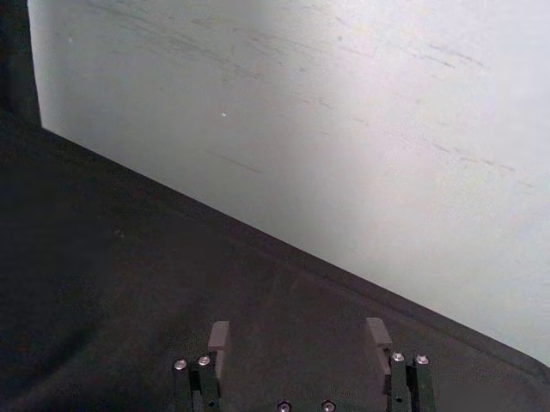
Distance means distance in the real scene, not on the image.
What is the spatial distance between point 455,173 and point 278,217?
359 millimetres

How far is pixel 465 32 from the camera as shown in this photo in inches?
20.80

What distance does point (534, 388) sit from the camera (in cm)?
33.2

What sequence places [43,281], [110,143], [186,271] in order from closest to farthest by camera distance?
1. [43,281]
2. [186,271]
3. [110,143]

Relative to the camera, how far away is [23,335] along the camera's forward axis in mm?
234

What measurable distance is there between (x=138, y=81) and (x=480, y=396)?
0.793 meters

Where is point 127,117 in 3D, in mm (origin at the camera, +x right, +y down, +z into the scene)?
(-341, -208, 783)

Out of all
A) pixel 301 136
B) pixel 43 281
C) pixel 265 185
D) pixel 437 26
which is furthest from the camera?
pixel 265 185

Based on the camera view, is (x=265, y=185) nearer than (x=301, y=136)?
No

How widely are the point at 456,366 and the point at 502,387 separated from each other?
0.046m

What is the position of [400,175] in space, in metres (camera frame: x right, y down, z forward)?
(0.239, -0.058, 0.637)

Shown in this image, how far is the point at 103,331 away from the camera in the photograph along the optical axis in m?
0.250

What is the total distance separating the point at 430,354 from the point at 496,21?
50.1cm

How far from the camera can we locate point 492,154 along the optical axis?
576 millimetres

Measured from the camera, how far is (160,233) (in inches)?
14.21

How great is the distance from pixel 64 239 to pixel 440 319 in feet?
1.301

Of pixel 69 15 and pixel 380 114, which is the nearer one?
pixel 380 114

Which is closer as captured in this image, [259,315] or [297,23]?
[259,315]

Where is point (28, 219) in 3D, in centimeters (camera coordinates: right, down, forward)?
(-23.6, 1.2, 32.2)

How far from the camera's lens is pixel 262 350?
278mm

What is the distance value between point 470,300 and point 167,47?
31.95 inches

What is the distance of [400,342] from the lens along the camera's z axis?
331 millimetres

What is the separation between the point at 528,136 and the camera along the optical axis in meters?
0.550
